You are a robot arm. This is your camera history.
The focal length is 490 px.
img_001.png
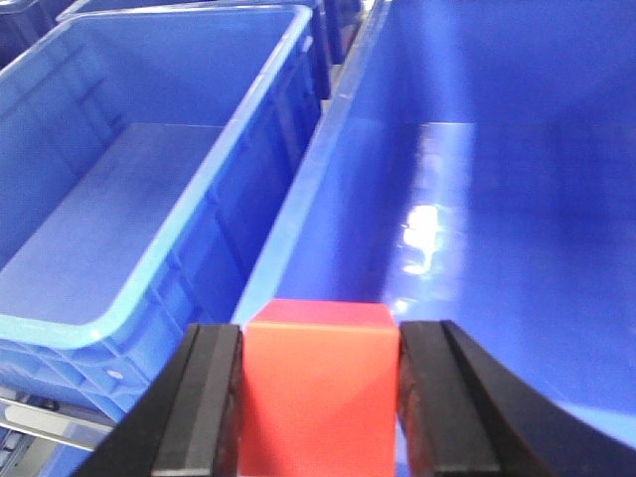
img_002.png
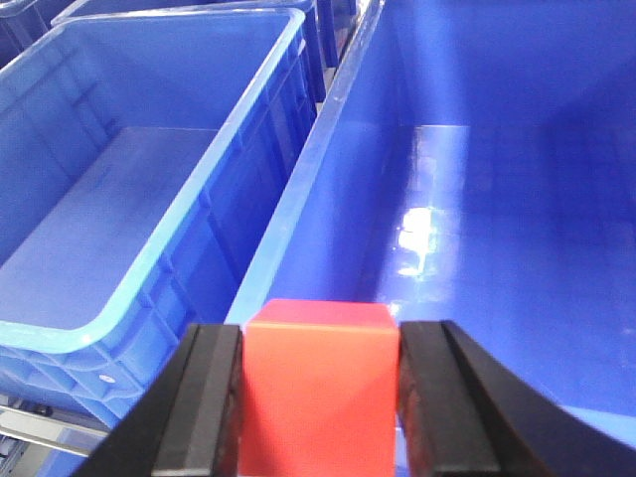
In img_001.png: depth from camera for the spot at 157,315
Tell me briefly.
It's roughly 30.5 centimetres from the lens.
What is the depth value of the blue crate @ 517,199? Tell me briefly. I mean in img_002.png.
51.1 centimetres from the camera.
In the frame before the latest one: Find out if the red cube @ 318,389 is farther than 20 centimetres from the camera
No
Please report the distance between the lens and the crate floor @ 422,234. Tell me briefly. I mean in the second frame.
It's 49.7 centimetres away.
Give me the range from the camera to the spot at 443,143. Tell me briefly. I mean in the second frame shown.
It's roughly 59.9 centimetres from the lens.
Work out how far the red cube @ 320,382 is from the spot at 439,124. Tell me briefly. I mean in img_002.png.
Close to 57.0 centimetres.
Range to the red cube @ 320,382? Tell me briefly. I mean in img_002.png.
I'd estimate 10.2 centimetres.
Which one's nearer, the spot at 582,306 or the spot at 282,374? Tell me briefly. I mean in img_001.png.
The spot at 282,374 is in front.
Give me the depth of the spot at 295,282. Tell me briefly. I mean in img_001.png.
The spot at 295,282 sits about 29.0 centimetres away.
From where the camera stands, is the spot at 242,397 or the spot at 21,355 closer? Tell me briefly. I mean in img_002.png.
The spot at 242,397 sits closer.
